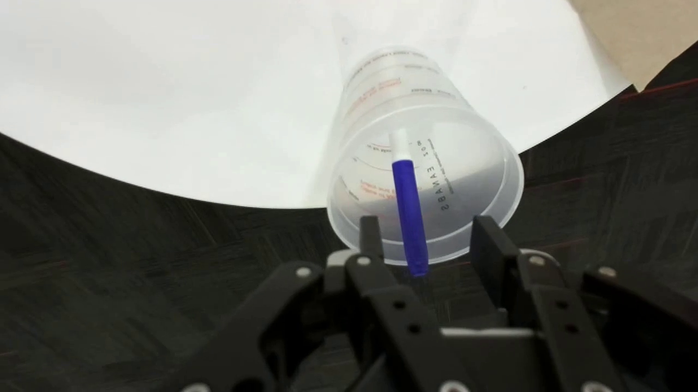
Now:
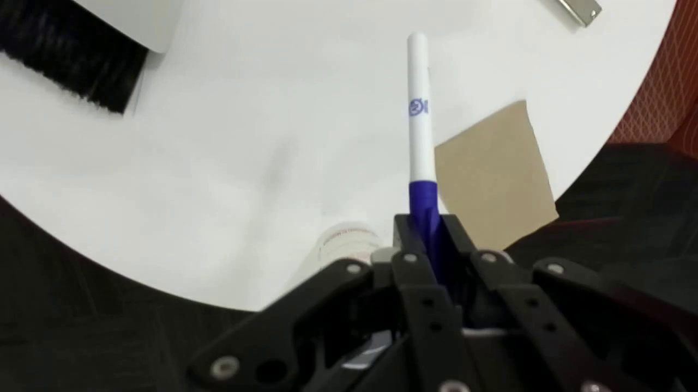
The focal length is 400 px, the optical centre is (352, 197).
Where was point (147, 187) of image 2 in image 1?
[73, 35]
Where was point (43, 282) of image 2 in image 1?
[162, 220]
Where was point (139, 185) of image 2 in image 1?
[62, 35]
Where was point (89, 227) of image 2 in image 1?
[36, 114]
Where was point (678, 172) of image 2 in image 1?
out of view
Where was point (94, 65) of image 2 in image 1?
out of view
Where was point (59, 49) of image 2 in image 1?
out of view
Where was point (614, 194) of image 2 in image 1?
out of view
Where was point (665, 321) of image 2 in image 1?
on the gripper
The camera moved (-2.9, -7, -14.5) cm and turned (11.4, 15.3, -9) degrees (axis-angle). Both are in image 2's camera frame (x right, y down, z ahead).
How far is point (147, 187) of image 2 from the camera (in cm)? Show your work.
Match in image 1: (73, 35)
Lens distortion: small
Corrected for the turn = (73, 35) rotated by (-11.4, -15.3, 9) degrees = (-61, 37)
Parallax in x = -61 - 147 = -208 px
Pixels from centre = -61 - 352 = -413 px
Depth = (focal length · move right - pixels from centre · move ahead) / parallax = (400 · (-2.9) - (-413) · (-14.5)) / (-208) = (-1160 - 5988.5) / (-208) = -7148.5 / (-208) = 34.4 cm
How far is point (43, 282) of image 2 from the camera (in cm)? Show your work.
Match in image 1: (162, 220)
Lens distortion: small
Corrected for the turn = (162, 220) rotated by (-11.4, -15.3, 9) degrees = (-9, 268)
Parallax in x = -9 - 43 = -52 px
Pixels from centre = -9 - 352 = -361 px
Depth = (focal length · move right - pixels from centre · move ahead) / parallax = (400 · (-2.9) - (-361) · (-14.5)) / (-52) = (-1160 - 5234.5) / (-52) = -6394.5 / (-52) = 123.0 cm
